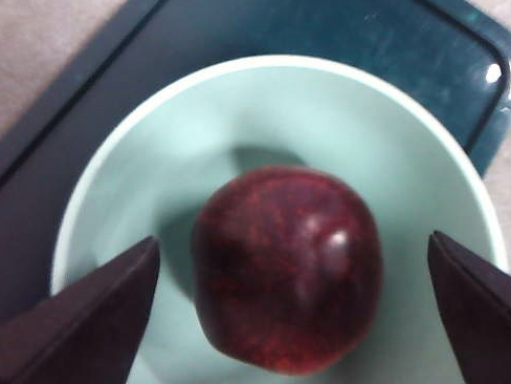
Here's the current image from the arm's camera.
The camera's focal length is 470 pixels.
| forward gap from the gripper tips along the approach axis to the bowl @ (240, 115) | 4.8 centimetres |
| the dark maroon plum horizontal offset from tool tip | 0.3 centimetres to the left |
| tool-frame up/down offset to the bowl | 2.0 centimetres up |
